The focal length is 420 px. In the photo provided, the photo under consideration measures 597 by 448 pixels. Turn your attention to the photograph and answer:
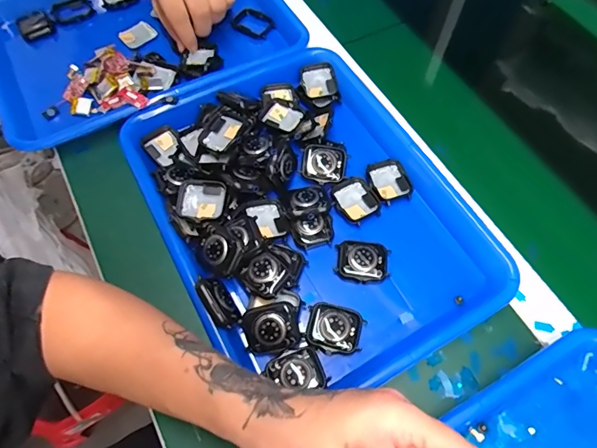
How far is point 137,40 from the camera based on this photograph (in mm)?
492

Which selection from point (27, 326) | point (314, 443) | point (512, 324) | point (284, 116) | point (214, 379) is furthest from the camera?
point (284, 116)

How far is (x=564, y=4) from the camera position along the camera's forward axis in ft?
1.856

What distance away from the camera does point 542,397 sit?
31.7 cm

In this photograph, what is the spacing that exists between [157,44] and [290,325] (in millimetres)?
371

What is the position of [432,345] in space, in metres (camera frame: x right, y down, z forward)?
(0.103, 0.094, 0.319)

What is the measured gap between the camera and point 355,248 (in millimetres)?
369

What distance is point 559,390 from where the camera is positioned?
320 millimetres

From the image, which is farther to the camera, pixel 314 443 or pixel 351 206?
pixel 351 206

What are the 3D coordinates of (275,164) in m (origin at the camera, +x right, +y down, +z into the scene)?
(-0.020, -0.054, 0.383)

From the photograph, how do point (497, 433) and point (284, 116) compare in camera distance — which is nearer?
point (497, 433)

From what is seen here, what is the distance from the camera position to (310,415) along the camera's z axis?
219 millimetres

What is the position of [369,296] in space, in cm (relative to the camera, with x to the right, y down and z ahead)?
(6.1, 6.2, 35.9)

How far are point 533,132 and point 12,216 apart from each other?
91.7 centimetres

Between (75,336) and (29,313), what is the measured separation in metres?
0.036

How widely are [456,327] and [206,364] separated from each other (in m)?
0.193

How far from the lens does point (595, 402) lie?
0.317m

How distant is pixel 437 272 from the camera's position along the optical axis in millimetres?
368

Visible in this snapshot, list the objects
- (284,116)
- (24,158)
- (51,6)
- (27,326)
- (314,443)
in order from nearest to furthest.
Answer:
(314,443) → (27,326) → (284,116) → (51,6) → (24,158)

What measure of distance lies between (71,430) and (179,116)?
30.19 inches

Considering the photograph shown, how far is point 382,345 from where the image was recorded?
34.1cm

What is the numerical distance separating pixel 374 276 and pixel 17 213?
1.681 ft

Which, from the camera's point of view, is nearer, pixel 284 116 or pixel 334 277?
pixel 334 277
